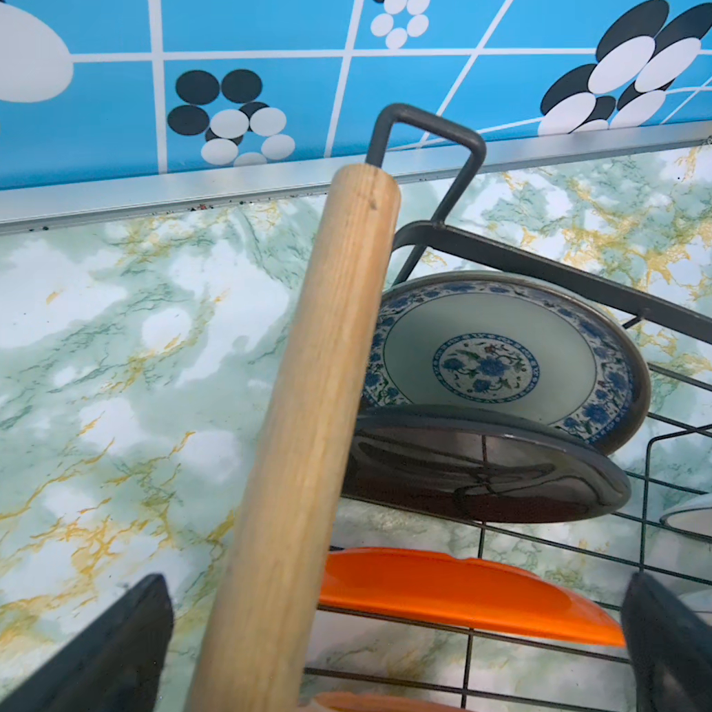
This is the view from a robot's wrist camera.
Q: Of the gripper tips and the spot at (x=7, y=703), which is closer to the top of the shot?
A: The gripper tips.
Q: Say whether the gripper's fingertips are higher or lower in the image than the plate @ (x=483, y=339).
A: Lower.
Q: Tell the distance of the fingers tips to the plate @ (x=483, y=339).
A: 0.14 m.
